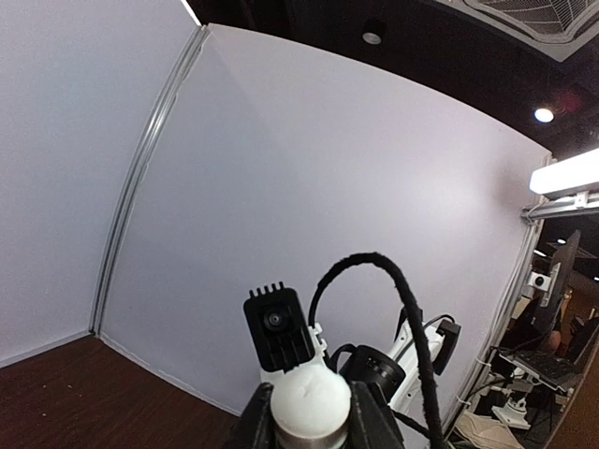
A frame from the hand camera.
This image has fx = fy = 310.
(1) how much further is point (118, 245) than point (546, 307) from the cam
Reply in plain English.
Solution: Behind point (546, 307), at a greater camera distance, sits point (118, 245), by 18.1 cm.
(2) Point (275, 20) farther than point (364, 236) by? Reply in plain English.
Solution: The front-to-back separation from point (364, 236) back to point (275, 20) is 155.7 cm.
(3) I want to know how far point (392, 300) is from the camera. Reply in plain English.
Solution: Seen from the camera, point (392, 300) lies at a depth of 70.9 cm.
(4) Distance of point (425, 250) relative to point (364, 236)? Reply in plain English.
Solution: The distance separating point (364, 236) and point (425, 250) is roughly 14.8 cm.
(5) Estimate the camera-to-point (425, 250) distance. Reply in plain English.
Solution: Point (425, 250) sits 70.0 cm from the camera.
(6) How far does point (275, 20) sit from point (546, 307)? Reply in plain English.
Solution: Point (546, 307) and point (275, 20) sit about 275.4 cm from each other.
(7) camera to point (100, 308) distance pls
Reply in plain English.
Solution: The camera sees point (100, 308) at a depth of 76.4 cm.
